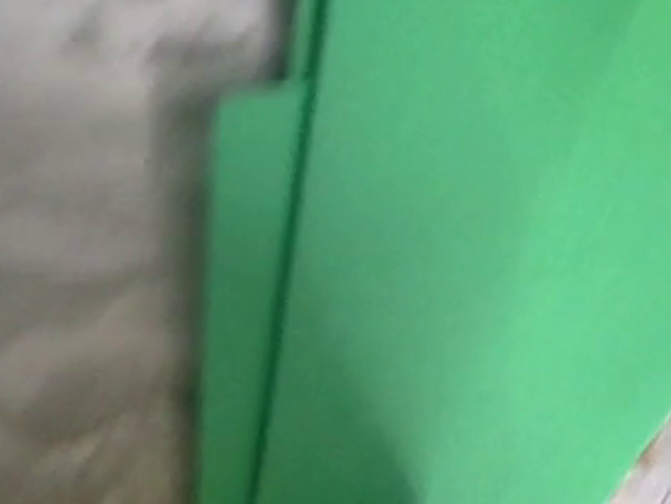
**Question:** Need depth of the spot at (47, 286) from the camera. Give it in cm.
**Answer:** About 6.4 centimeters.

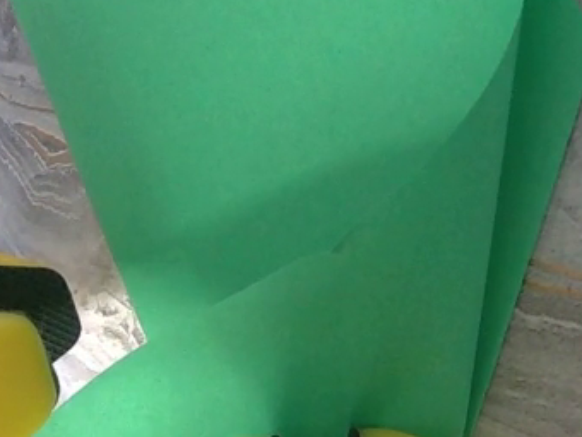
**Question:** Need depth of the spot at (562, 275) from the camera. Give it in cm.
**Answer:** About 8.1 centimeters.

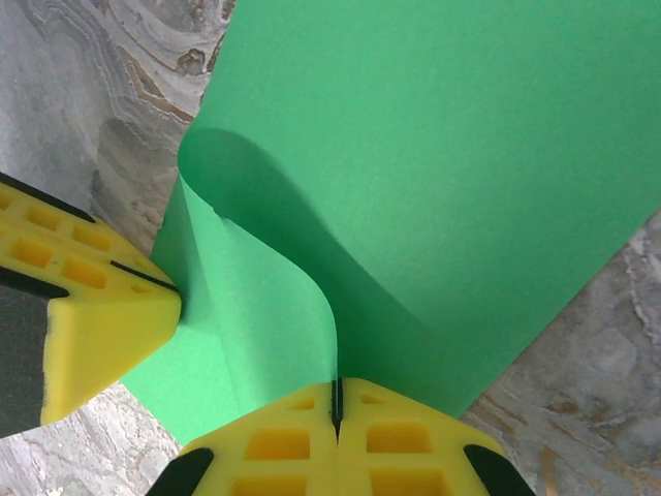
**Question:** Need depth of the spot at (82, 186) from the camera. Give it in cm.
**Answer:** About 13.5 centimeters.

